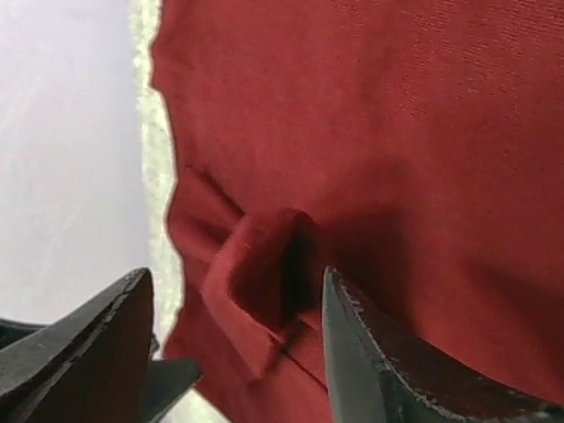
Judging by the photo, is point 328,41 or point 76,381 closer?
point 76,381

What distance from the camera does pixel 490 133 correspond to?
0.133 m

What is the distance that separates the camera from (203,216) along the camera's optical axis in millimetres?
319

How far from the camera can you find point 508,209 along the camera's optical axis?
0.433 ft

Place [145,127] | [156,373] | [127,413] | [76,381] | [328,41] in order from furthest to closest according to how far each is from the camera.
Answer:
[145,127] → [156,373] → [328,41] → [127,413] → [76,381]

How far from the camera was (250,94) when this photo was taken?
25.6cm

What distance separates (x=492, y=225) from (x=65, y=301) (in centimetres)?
51.1

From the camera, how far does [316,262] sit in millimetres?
202

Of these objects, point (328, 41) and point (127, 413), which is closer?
point (127, 413)

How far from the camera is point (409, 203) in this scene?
16.4 centimetres

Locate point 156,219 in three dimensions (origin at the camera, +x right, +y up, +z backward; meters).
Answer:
(-0.106, -0.007, -0.498)

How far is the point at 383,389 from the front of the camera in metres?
0.078

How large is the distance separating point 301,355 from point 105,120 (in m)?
0.362

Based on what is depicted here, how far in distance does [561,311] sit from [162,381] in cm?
25.2

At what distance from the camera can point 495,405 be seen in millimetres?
69

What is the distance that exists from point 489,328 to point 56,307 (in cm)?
50.6

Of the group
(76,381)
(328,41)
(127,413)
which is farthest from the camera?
(328,41)

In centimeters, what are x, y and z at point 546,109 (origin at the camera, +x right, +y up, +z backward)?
(5.2, 2.0, -11.8)

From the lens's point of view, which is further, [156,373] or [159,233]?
[159,233]

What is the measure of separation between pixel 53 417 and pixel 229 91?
218 millimetres

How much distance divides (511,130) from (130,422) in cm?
10.1

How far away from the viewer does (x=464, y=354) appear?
15.3 centimetres

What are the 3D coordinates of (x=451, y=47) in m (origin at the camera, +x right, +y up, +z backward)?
(0.039, 0.038, -0.139)
